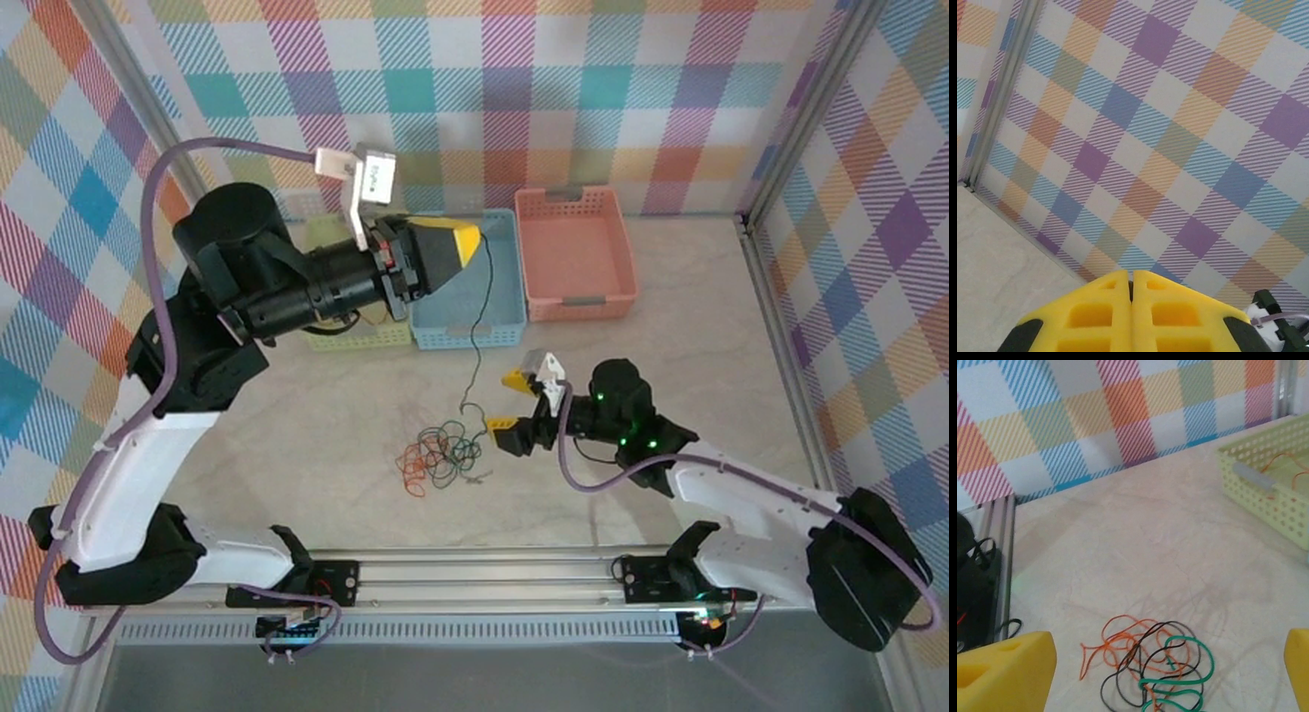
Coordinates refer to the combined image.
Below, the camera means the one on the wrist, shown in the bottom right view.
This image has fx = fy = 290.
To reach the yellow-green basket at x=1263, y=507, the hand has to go right.
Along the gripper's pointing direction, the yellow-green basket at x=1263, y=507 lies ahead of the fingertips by 31.6 centimetres.
